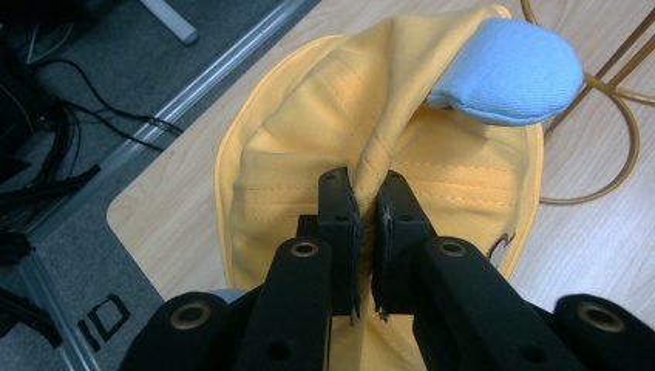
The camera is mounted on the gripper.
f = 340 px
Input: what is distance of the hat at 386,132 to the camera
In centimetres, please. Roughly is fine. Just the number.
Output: 10
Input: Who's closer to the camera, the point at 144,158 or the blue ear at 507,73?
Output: blue ear at 507,73
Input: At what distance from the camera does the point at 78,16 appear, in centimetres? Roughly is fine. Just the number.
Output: 146
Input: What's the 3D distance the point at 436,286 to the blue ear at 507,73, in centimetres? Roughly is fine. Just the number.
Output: 7
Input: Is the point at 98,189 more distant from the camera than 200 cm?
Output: no
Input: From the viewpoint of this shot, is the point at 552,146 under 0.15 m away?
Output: no
